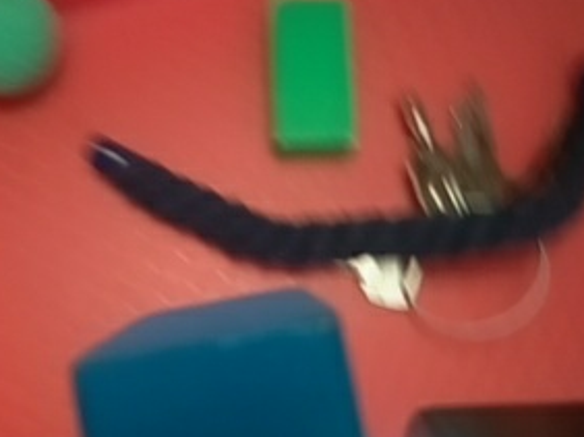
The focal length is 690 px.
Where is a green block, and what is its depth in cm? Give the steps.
Location: (313, 106)
Opposite edges: (272, 74), (353, 74)
Span in pixels = 353 - 272 = 81 px
Real span ≈ 3.0 cm
Depth = focal length · real span / span in pixels = 690 · 3.0 / 81 = 25.6 cm
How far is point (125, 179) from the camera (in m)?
0.25
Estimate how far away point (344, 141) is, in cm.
25.2
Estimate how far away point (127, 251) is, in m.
0.25
